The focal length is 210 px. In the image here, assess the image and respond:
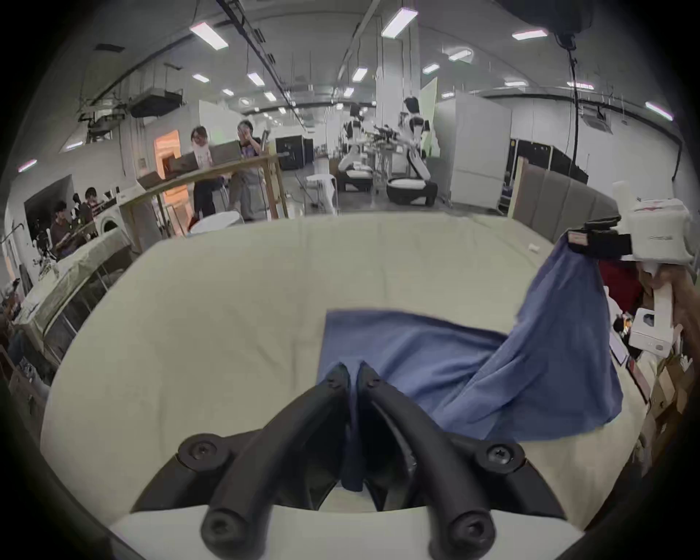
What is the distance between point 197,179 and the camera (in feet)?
3.946

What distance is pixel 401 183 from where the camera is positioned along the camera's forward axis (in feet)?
8.411

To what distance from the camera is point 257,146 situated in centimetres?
144.6

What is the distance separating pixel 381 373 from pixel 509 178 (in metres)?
4.874

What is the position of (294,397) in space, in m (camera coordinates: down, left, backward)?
(0.160, 0.077, -0.249)

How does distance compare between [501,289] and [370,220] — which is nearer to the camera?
[501,289]

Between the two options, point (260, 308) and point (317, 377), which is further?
point (260, 308)

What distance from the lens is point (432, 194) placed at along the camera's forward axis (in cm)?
257.0

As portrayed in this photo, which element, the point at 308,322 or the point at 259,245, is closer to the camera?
the point at 308,322

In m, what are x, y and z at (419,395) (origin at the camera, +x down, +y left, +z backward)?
(0.155, -0.092, -0.243)

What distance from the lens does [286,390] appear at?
0.256 metres

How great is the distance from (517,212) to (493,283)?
856 millimetres

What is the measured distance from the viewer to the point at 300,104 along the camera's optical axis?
5.351 metres

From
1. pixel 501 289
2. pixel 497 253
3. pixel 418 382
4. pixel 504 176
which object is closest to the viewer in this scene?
pixel 418 382

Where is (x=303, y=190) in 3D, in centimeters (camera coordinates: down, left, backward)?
(-173.8, 90.7, -369.0)

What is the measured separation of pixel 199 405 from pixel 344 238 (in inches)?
22.70

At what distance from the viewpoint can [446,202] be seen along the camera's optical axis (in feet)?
9.382

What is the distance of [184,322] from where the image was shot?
0.344m

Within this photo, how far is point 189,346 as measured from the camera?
29.9 centimetres

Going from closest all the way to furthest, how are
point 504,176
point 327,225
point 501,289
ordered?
point 501,289 < point 327,225 < point 504,176

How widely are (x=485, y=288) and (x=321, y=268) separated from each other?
0.408 metres

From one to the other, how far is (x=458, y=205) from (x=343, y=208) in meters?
1.783

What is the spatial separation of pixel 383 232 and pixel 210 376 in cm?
63.1
